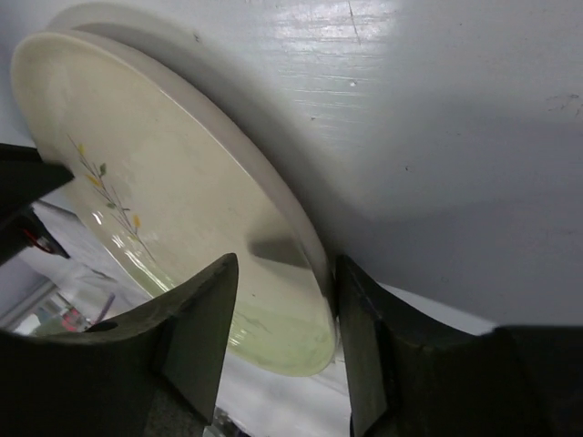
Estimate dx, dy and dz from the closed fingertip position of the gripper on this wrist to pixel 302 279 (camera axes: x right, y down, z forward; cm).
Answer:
(0.7, 0.7, -0.1)

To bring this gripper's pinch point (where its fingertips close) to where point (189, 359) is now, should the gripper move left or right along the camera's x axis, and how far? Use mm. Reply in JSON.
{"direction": "left", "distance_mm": 21}

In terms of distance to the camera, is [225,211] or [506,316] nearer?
[506,316]

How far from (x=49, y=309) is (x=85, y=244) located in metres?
0.559

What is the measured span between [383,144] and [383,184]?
14 mm

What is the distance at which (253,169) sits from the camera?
0.358 feet

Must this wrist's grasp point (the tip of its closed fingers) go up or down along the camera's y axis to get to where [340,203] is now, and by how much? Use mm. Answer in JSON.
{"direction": "up", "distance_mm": 23}

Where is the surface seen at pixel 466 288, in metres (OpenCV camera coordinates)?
(0.056, 0.024, 0.119)

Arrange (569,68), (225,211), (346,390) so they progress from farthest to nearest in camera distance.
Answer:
(346,390) → (225,211) → (569,68)

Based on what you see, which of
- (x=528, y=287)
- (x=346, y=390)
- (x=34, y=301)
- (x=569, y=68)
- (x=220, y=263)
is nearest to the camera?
(x=569, y=68)

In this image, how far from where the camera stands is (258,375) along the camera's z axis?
14.94 inches

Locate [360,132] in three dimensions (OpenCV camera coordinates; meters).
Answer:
(0.017, -0.023, 0.099)

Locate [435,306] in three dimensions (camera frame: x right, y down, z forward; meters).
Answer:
(0.052, 0.034, 0.134)

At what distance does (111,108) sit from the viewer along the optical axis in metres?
0.144

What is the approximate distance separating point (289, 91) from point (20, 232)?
1.546 feet

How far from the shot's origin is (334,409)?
0.313m

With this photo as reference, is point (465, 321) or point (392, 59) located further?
point (465, 321)

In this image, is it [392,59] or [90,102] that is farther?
[90,102]

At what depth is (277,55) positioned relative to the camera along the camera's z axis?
3.78 inches

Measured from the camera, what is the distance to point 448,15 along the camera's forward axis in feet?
0.227

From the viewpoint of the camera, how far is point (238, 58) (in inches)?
4.07

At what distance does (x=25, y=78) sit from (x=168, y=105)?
0.290ft

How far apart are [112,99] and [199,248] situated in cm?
8.1

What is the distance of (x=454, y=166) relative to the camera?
9.1 centimetres

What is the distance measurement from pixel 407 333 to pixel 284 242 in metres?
0.076

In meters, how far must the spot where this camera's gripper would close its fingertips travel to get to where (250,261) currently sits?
0.022

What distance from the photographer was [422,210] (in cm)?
10.6
